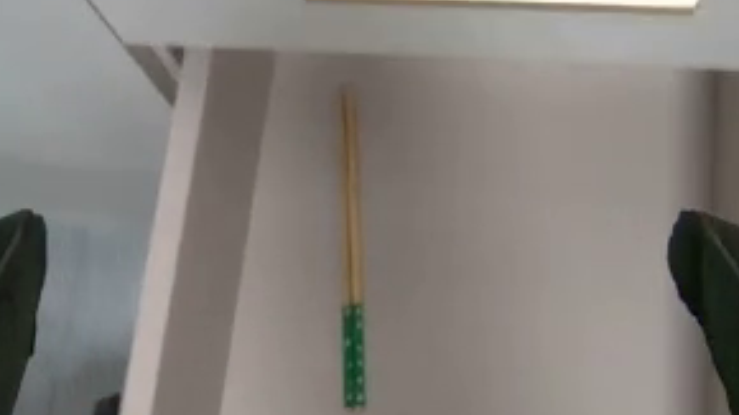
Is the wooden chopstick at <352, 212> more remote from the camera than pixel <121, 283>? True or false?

False

